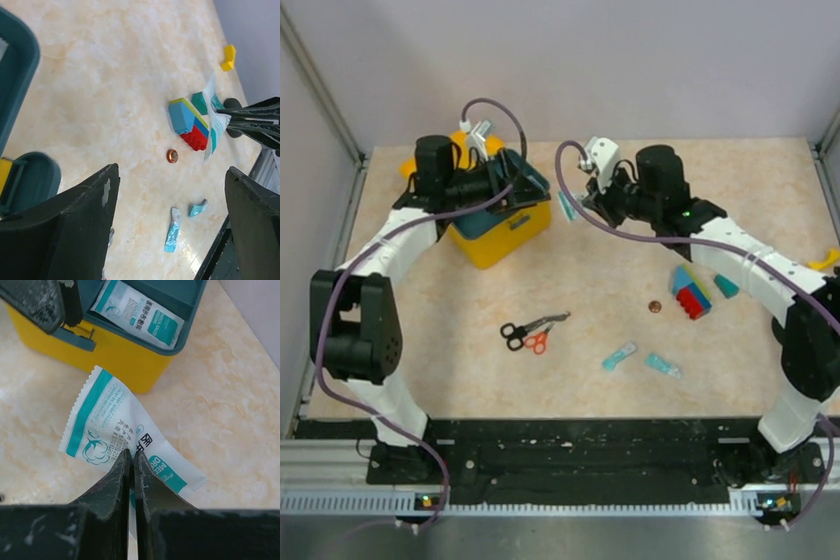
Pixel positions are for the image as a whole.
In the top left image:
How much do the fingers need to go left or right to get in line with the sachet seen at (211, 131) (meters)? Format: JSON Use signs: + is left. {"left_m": -0.033}
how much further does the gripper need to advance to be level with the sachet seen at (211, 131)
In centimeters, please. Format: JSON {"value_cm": 5.2}
